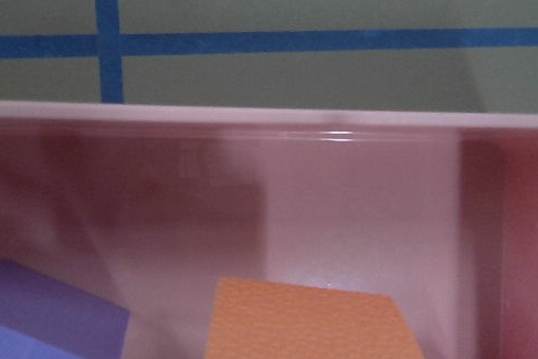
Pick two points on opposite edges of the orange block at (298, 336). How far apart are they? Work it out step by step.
Actual span: about 5.2 cm
Edge pixels: (208, 336), (413, 336)
Apparent span = 413 - 208 = 205 px
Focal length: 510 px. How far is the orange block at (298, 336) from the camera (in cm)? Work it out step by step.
Depth = focal length * actual span / apparent span = 510 * 5.2 / 205 = 12.9 cm
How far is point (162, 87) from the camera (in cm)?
24.0
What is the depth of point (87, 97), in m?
0.234
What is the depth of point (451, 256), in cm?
26.7
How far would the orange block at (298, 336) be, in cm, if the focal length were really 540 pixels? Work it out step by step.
Depth = focal length * actual span / apparent span = 540 * 5.2 / 205 = 13.7 cm
